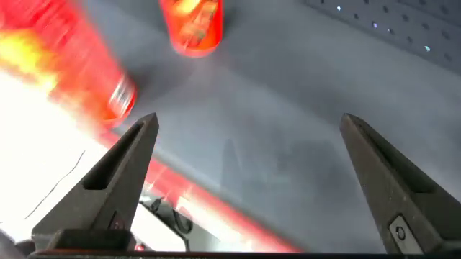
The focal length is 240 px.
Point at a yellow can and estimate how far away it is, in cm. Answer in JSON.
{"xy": [190, 24], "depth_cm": 25.1}
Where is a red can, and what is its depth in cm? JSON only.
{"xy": [72, 65], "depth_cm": 17.4}
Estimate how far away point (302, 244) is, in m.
0.228
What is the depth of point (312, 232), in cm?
23.2
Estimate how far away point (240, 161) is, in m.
0.255
